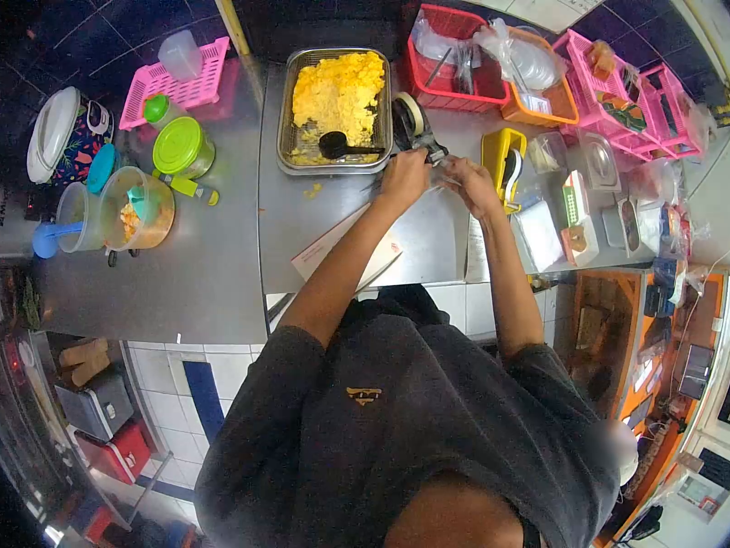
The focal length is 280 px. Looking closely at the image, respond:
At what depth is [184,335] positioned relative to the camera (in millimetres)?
539

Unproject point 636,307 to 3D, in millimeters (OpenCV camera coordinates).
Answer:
(1086, 142, 726)

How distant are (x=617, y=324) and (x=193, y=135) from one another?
1.869 meters

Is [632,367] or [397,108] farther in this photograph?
[632,367]

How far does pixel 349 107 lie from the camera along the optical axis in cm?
49.8

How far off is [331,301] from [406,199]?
198 mm

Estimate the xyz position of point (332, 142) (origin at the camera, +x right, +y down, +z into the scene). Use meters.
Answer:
(-0.065, -0.249, 0.494)

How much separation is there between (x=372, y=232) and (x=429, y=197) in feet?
0.780

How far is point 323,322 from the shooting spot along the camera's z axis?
14.94 inches

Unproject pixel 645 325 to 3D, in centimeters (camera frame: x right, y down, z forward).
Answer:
(115.2, 22.1, 70.4)

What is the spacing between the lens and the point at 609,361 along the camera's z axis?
3.674ft

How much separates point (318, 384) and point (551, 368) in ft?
0.998

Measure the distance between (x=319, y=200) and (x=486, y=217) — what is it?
13.94 inches

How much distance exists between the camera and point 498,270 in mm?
424

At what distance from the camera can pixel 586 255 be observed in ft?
1.955

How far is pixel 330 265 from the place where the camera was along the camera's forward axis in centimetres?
39.8

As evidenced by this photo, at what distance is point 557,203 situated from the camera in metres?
0.585

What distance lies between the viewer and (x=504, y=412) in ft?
0.761

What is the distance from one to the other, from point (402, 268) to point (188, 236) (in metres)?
0.467
